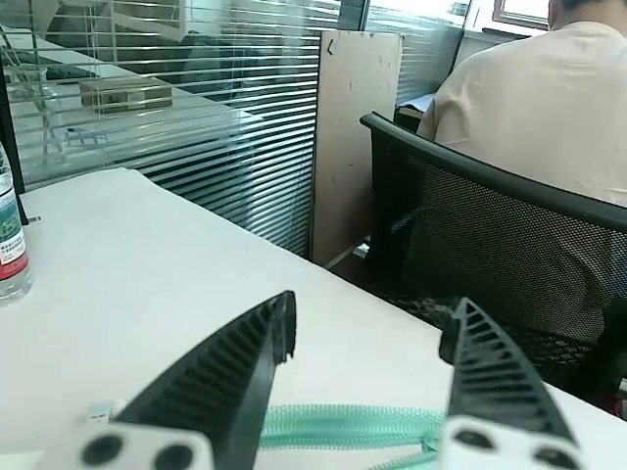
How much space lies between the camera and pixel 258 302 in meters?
0.533

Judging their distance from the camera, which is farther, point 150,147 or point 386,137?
point 150,147

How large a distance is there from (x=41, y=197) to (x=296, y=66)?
66.8 cm

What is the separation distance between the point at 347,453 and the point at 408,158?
0.391 metres

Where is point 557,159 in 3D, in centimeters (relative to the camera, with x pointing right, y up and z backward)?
(35.7, 11.6, -67.4)

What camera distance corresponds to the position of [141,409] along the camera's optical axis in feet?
0.285

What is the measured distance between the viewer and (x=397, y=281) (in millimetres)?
804

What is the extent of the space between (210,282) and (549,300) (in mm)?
461

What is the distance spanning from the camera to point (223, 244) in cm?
62.9

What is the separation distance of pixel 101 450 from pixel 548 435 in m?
0.078

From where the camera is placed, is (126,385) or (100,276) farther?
(100,276)

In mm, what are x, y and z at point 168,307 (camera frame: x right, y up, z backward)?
(-175, -82, -502)

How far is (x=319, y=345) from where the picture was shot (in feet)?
1.592

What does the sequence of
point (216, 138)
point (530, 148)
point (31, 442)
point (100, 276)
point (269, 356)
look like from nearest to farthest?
point (269, 356)
point (31, 442)
point (100, 276)
point (530, 148)
point (216, 138)

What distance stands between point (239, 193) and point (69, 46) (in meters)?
0.487

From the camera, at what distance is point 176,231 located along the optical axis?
64.0cm

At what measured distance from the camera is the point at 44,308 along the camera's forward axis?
0.473 metres

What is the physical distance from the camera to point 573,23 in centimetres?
75.0

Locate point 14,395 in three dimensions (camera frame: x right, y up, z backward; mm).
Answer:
(-267, -138, -380)

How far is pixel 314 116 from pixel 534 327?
2.618 ft

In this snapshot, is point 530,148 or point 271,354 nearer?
point 271,354

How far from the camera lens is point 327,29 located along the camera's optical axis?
1.108m

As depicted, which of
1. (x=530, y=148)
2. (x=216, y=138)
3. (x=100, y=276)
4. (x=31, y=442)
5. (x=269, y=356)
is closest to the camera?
(x=269, y=356)
